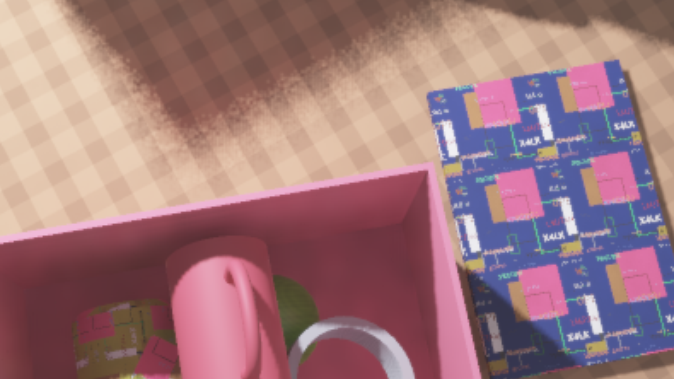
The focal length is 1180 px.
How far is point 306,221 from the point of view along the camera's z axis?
2.741 feet

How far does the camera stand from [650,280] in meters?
0.901

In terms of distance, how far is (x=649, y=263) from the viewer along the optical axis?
0.904 metres

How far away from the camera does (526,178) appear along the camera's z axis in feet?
3.002

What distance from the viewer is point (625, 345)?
2.917 ft

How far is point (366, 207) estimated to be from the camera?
82.8 centimetres

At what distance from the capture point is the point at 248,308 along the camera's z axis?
710 mm

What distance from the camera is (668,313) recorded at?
89.6cm

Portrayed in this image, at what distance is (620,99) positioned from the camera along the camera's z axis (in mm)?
933
